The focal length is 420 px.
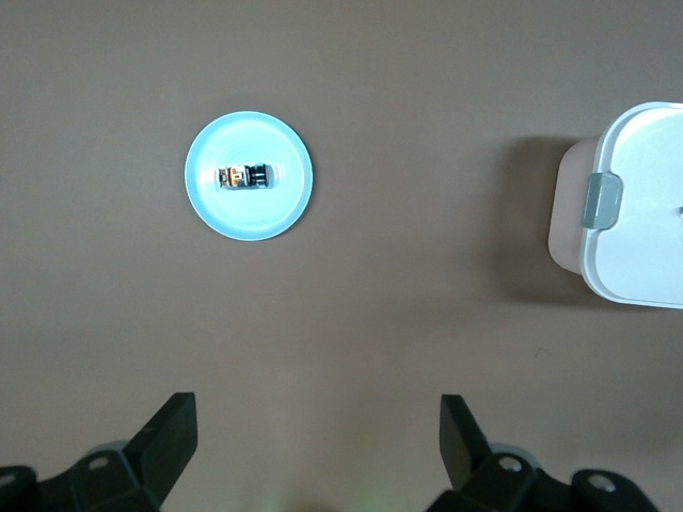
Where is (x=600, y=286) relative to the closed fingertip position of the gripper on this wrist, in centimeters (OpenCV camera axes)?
(32.1, -3.1, 33.6)

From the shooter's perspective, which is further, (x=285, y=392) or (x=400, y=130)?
(x=285, y=392)

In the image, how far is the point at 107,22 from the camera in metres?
0.581

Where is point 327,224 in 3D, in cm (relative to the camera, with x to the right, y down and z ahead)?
(-2.7, -5.5, 63.0)

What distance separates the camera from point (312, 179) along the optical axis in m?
0.607

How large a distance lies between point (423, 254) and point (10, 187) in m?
0.626

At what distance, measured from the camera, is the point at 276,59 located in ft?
1.952

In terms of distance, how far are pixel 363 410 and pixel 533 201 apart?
42.6 centimetres

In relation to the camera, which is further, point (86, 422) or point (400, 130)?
point (86, 422)

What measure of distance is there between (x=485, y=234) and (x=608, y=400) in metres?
0.357

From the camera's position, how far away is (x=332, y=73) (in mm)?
600

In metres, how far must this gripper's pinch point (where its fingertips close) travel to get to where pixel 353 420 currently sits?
0.549

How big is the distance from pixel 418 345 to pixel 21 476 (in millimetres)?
601

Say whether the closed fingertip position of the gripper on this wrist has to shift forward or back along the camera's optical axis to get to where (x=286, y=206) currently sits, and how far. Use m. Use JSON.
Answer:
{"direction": "forward", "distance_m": 0.451}

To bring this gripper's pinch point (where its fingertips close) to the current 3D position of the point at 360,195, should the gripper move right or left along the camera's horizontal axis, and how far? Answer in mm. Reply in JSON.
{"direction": "right", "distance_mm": 33}

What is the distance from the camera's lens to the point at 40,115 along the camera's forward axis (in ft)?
1.955

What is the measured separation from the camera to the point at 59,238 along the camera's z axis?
2.037ft

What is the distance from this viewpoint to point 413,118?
0.612 m

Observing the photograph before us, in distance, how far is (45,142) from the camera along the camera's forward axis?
1.972 ft

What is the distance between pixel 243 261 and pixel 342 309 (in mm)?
169

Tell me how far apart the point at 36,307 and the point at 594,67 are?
92.2cm

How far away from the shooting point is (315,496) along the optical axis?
0.693m

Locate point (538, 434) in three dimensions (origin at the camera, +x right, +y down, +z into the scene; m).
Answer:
(0.325, 0.292, 0.689)

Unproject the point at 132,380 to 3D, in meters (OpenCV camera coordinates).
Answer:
(-0.338, 0.191, 0.655)
